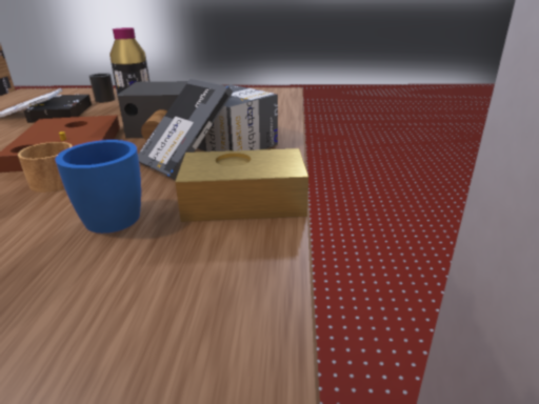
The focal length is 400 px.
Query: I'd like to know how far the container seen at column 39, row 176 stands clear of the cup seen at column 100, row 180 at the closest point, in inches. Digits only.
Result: 2.2
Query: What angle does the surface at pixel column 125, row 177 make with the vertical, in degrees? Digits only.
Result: 3
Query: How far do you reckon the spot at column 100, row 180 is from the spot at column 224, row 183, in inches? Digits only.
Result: 3.3
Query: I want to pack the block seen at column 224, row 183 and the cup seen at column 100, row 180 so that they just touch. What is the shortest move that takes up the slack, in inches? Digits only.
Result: 1.1
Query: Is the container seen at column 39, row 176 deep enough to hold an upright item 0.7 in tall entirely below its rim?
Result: Yes.
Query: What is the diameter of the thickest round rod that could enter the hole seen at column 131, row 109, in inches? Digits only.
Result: 0.6
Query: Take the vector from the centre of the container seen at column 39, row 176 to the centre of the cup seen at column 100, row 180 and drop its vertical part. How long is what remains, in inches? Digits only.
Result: 4.1
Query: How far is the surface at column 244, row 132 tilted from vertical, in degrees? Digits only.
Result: 0
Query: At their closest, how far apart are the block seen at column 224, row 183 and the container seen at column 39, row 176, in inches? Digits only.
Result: 4.3
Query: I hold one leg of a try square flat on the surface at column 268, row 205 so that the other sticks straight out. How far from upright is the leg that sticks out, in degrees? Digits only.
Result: 90
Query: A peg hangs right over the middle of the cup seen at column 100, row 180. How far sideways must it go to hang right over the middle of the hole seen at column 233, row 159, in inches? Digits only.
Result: 3.9
